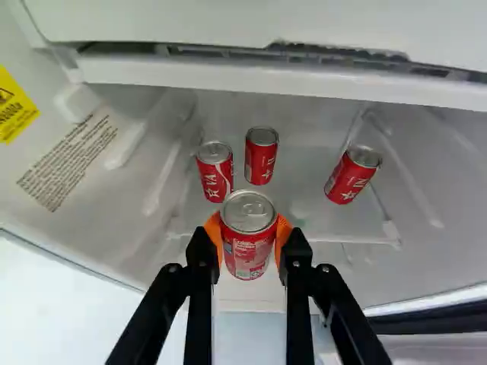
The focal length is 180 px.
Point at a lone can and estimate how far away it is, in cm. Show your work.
Position in the image: (350, 178)
Opposite edges: (333, 202), (369, 148)
Size in the image = sqrt((369 - 333)^2 + (202 - 148)^2) = 65 px
Actual size ≈ 10.9 cm
Distance = focal length * actual size / size in the image = 180 * 10.9 / 65 = 30.2 cm
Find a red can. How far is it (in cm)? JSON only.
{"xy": [249, 247], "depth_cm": 16.5}
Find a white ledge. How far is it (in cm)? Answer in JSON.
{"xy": [266, 87], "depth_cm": 12.2}
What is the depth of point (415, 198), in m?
0.279
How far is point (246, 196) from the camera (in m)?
0.177
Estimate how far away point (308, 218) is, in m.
0.335
